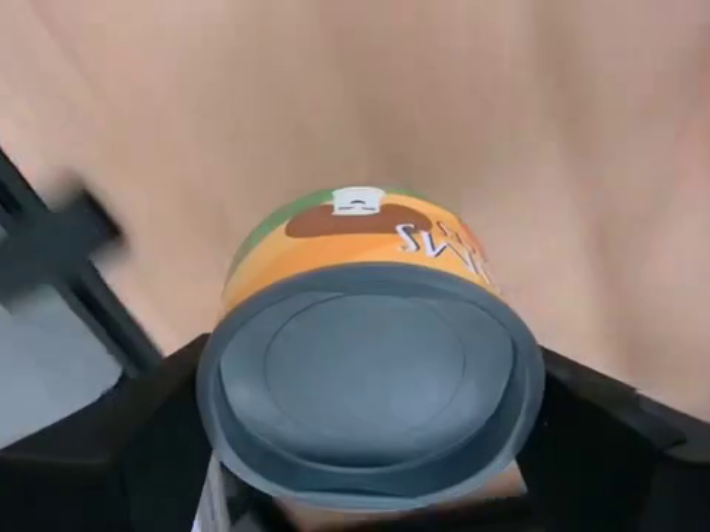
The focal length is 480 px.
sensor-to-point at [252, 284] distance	3.0in
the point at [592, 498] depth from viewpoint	2.9in
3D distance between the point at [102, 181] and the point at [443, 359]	4.4in
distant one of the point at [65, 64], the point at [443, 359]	the point at [65, 64]
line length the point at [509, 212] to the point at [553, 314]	1.7in
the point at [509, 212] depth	5.7in
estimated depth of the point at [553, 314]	6.4in
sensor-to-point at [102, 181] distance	5.5in
